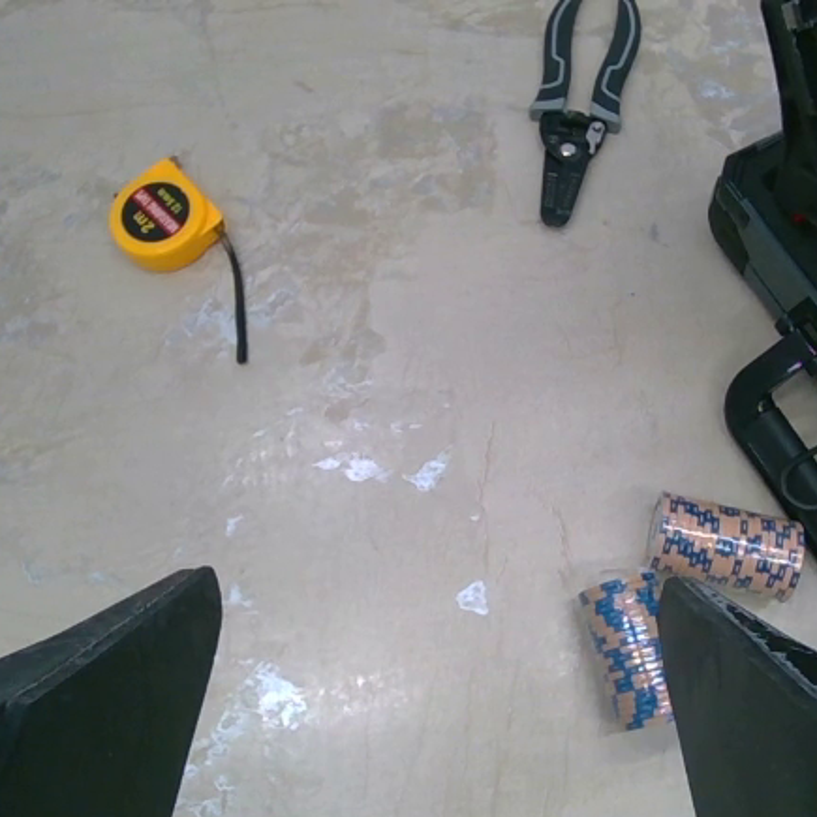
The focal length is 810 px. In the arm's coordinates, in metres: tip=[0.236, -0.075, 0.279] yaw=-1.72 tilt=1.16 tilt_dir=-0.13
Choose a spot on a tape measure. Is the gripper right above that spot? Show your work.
Tape measure: pixel (166, 220)
Spot straight below the gripper: (487, 676)
Offset right in the picture ≈ -0.182 m
Offset up in the picture ≈ 0.252 m
Picture right, in the arm's axes = (cos(yaw), sin(yaw)) = (cos(-1.72), sin(-1.72)) = (-0.149, -0.989)
Picture up, in the arm's axes = (-sin(yaw), cos(yaw)) = (0.989, -0.149)
Move = offset right × picture right + offset up × picture up = -0.182 × (-0.149, -0.989) + 0.252 × (0.989, -0.149) = (0.276, 0.142) m
Goal = tip + move = (0.236, -0.075) + (0.276, 0.142) = (0.512, 0.067) m
Distance to move = √(0.276² + 0.142²) = 0.310 m
Lined up (within 0.02 m)? 0.310 ≥ 0.02, so no
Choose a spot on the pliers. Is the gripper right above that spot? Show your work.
Pliers: pixel (570, 130)
Spot straight below the gripper: (487, 676)
Offset right in the picture ≈ 0.052 m
Offset up in the picture ≈ 0.315 m
Picture right, in the arm's axes = (cos(yaw), sin(yaw)) = (cos(-1.72), sin(-1.72)) = (-0.149, -0.989)
Picture up, in the arm's axes = (-sin(yaw), cos(yaw)) = (0.989, -0.149)
Move = offset right × picture right + offset up × picture up = 0.052 × (-0.149, -0.989) + 0.315 × (0.989, -0.149) = (0.304, -0.098) m
Goal = tip + move = (0.236, -0.075) + (0.304, -0.098) = (0.540, -0.173) m
Distance to move = √(0.304² + (-0.098)²) = 0.319 m
Lined up (within 0.02 m)? 0.319 ≥ 0.02, so no
